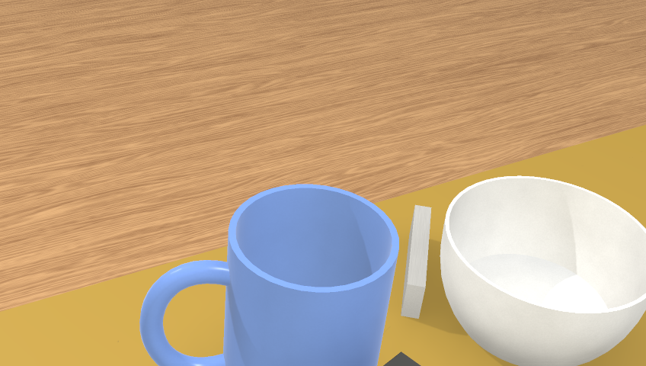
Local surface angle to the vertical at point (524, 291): 90 degrees
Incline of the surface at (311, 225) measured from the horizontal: 90 degrees
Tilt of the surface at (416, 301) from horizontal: 90 degrees
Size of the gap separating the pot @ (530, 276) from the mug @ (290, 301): 0.051 m
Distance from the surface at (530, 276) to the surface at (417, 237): 0.069 m
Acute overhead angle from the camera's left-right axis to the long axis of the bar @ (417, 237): 82 degrees
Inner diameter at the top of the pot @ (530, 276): 0.106 m
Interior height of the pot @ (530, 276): 0.047 m
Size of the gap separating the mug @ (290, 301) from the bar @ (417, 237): 0.044 m
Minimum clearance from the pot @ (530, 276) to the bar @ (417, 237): 0.007 m
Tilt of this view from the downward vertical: 55 degrees
